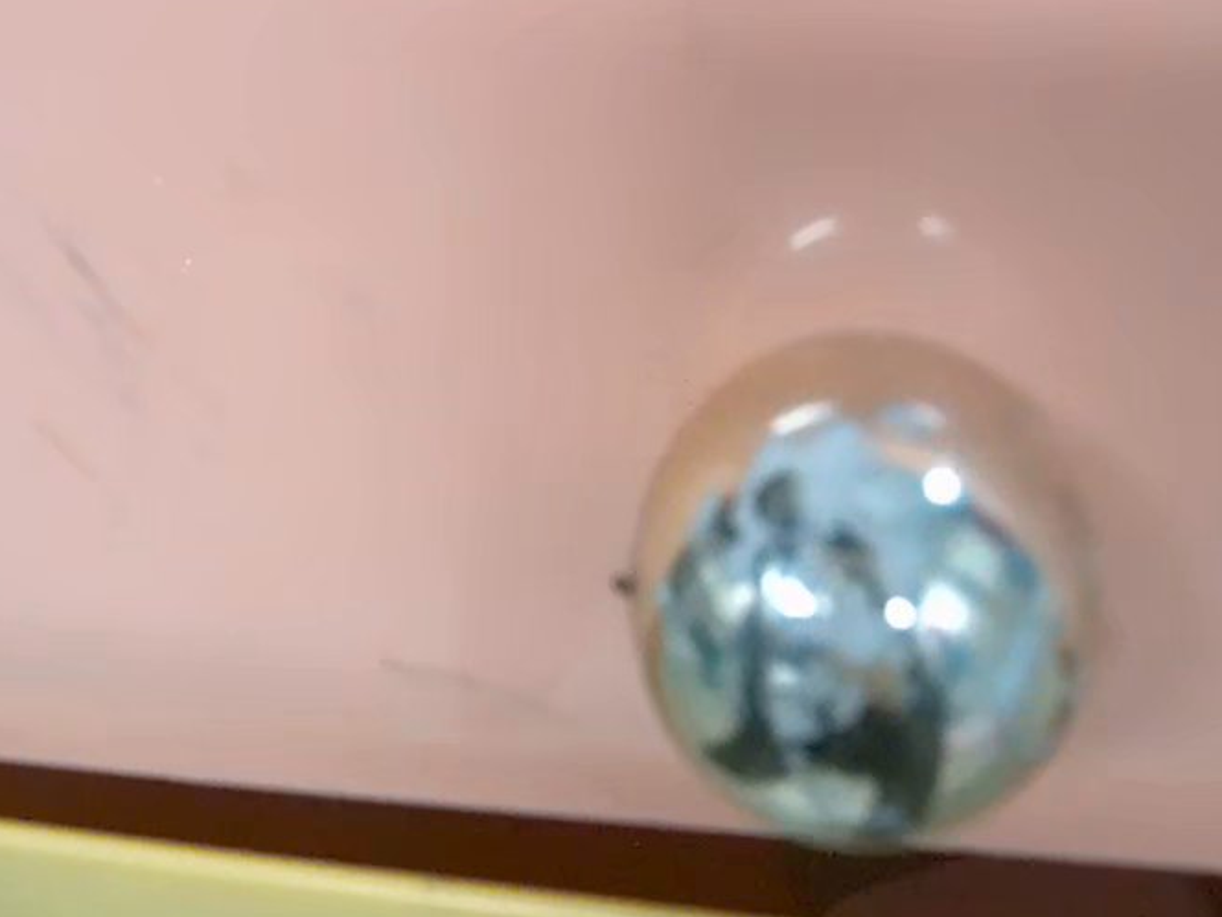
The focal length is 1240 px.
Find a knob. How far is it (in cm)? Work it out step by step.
Pixel: (864, 555)
Opposite edges: (647, 681), (1071, 499)
Span in the image = sqrt((1071 - 647)^2 + (681 - 499)^2) = 461 px
Real span ≈ 2.1 cm
Depth = focal length * real span / span in the image = 1240 * 2.1 / 461 = 5.6 cm
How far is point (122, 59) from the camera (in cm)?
5.9
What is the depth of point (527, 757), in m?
0.09
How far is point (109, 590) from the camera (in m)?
0.08
